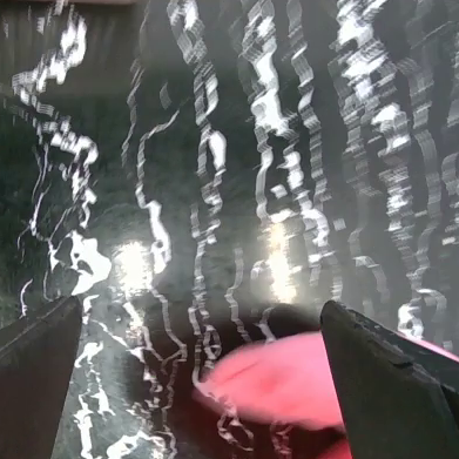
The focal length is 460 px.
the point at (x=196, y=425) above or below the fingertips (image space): Below.
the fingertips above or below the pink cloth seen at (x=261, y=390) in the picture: Above.
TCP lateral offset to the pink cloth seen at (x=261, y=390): Right 4.6 cm.
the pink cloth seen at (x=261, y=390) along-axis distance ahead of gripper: 7.4 cm.
